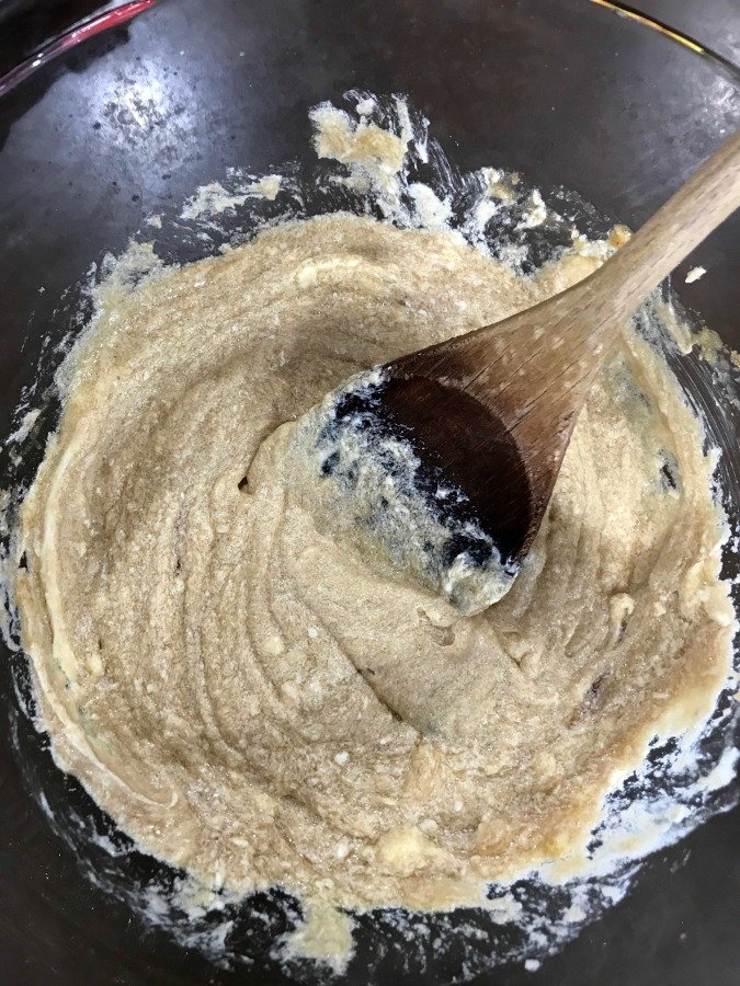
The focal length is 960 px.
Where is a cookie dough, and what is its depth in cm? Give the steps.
Pixel: (317, 638)
Edge pixels: (48, 446), (679, 725)
Span in pixels = sqrt((679 - 48)^2 + (725 - 446)^2) = 690 px
True span: about 18.5 cm
Distance = focal length * true span / span in pixels = 960 * 18.5 / 690 = 25.7 cm
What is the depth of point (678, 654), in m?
0.256
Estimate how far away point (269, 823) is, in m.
0.239
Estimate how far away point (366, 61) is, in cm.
24.4
